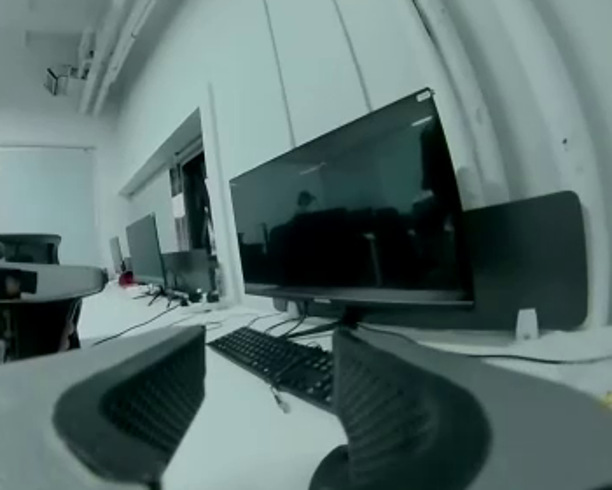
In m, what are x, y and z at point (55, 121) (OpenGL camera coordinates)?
(-2.808, 1.297, -2.004)

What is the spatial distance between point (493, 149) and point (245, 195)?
0.638 m

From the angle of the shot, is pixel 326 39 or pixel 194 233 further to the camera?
pixel 194 233

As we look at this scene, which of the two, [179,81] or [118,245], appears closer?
[179,81]

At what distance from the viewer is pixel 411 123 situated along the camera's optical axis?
0.406 metres

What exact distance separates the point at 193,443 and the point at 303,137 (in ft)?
2.820

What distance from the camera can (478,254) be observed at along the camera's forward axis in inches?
18.60

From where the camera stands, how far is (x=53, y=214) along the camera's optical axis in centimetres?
206.9

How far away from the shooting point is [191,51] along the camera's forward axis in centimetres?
126.0

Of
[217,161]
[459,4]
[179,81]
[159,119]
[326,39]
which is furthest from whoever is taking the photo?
[159,119]

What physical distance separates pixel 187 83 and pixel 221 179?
74.2cm

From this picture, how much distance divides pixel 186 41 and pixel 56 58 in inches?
90.34

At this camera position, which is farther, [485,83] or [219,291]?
[219,291]

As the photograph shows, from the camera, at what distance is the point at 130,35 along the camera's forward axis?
4.611 feet

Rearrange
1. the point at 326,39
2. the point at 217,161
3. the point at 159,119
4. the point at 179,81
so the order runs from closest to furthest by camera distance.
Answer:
the point at 326,39
the point at 217,161
the point at 179,81
the point at 159,119

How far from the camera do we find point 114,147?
255.1 cm

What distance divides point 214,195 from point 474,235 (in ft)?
3.561

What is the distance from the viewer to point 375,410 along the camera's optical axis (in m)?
0.082

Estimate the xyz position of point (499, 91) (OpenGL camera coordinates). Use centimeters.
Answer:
(45.5, 33.0, -48.3)

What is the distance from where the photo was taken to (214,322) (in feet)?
2.900

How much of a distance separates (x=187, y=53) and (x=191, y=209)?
1115 millimetres

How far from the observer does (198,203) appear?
1.937 meters

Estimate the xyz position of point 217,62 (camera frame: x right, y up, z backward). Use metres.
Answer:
(-0.441, 0.927, -1.108)
